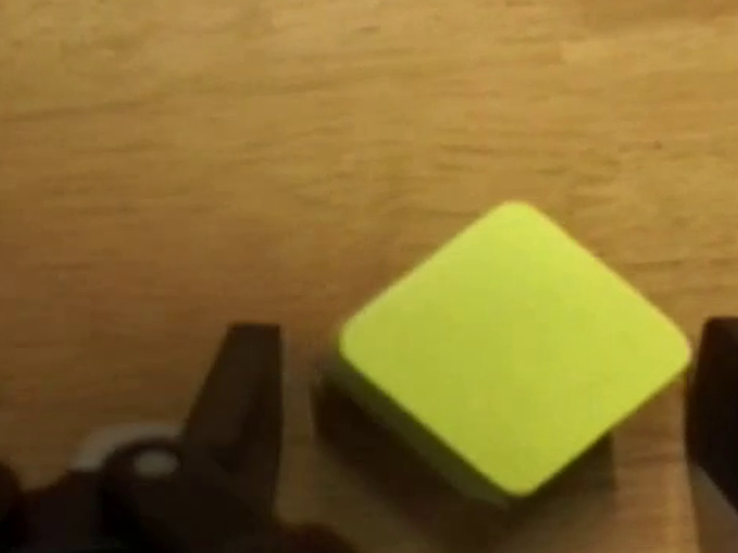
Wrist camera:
Give the pixel coordinates of the yellow block. -> x=516, y=348
What distance is the spot at x=731, y=438 from the camera at? Measure in centimetres. -> 16.3 cm.
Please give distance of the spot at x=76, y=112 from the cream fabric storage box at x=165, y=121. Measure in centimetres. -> Cream fabric storage box not found.
distance from camera to the spot at x=59, y=379? Measure in centimetres. -> 18.0 cm.
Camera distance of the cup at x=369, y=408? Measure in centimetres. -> No cup in this image.
